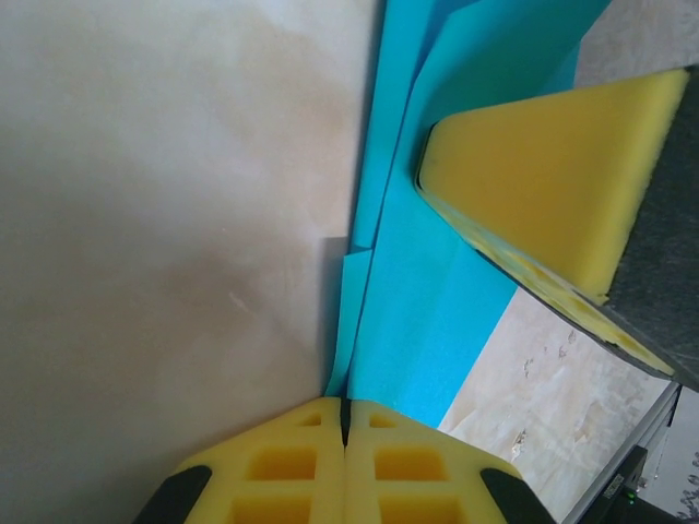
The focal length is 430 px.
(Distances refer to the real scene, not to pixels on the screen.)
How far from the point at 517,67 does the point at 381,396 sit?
92 mm

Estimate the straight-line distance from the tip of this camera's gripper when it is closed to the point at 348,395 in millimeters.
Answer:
6

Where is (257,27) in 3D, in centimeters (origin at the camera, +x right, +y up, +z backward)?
(-1.3, 3.5, -6.3)

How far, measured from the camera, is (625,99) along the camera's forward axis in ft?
0.20

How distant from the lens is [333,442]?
71mm

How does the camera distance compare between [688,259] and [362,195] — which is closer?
[688,259]

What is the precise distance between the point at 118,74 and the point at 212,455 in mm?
56

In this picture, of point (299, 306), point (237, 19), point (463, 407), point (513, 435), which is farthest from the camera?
point (513, 435)

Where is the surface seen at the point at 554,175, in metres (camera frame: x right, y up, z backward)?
(0.034, 0.014, -0.068)

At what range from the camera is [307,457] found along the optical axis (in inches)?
2.80

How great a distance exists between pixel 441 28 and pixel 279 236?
0.179 feet

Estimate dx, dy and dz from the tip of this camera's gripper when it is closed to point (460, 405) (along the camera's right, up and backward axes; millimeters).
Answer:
(37, -11, -44)

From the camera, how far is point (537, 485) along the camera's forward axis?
220 mm

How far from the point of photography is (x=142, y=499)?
68 mm

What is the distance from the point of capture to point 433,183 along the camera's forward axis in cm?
8.4

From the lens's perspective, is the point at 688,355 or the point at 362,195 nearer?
the point at 688,355

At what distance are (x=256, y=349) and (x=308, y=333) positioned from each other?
0.46 inches

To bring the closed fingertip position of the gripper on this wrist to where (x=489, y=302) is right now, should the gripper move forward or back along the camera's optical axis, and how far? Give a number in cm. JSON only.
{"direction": "forward", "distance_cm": 3.6}

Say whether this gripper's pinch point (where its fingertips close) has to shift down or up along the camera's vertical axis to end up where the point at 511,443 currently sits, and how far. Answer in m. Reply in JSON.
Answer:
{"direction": "down", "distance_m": 0.040}

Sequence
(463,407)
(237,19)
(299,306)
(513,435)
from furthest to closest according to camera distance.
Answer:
(513,435) → (463,407) → (299,306) → (237,19)

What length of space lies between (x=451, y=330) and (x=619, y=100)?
0.07 meters

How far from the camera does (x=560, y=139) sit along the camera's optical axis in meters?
0.07

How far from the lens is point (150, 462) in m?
0.07

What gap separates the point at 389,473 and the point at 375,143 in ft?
0.19

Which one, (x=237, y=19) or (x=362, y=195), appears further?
(x=362, y=195)

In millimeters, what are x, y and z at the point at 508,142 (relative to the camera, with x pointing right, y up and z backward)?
(29, 21, -74)

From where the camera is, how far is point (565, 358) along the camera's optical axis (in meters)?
0.20
